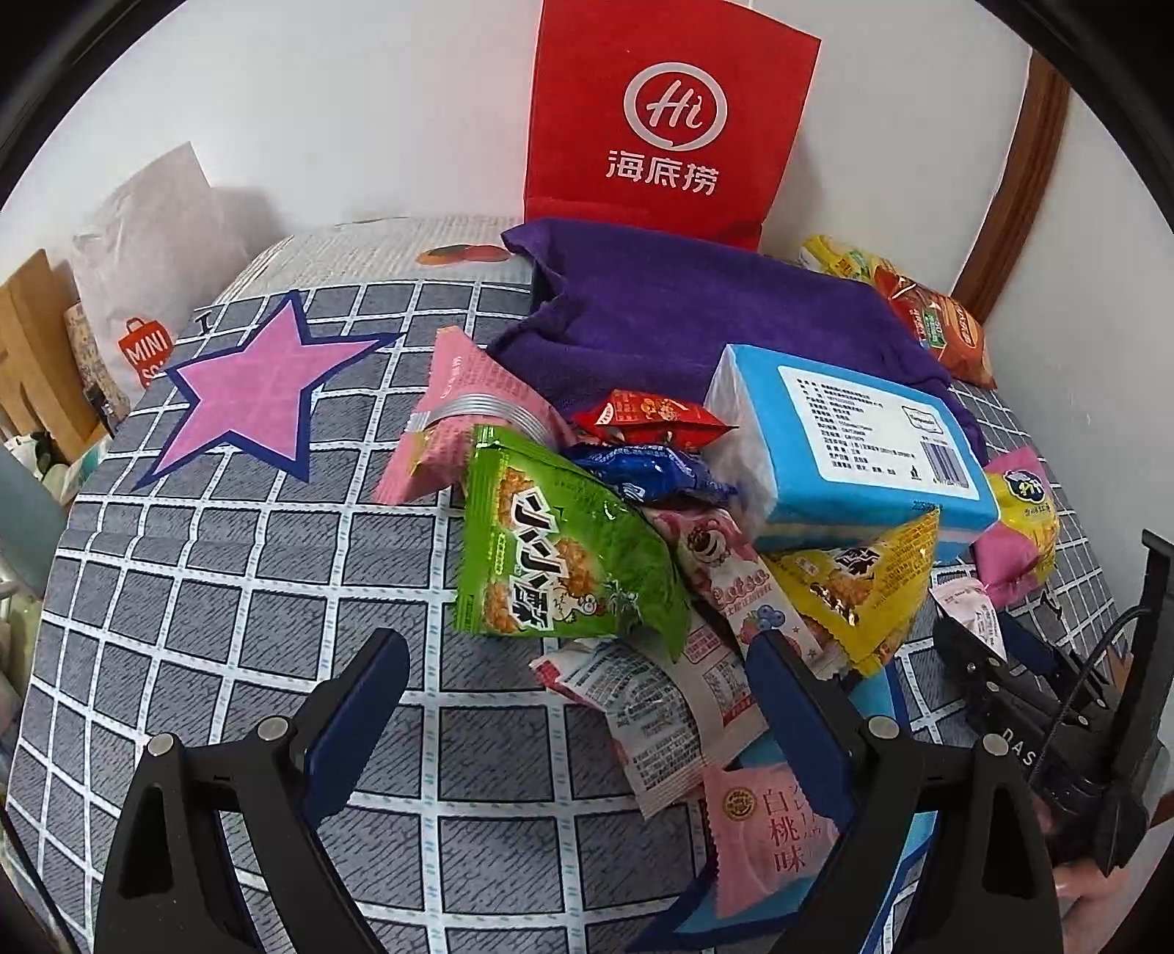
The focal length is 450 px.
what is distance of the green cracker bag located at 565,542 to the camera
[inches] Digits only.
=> 5.2
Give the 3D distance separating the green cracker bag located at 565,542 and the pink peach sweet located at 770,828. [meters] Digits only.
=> 0.113
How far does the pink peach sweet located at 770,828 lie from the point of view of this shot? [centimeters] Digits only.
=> 10.4
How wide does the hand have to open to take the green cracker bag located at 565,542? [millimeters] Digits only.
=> 67
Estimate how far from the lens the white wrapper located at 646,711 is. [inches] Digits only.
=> 4.9
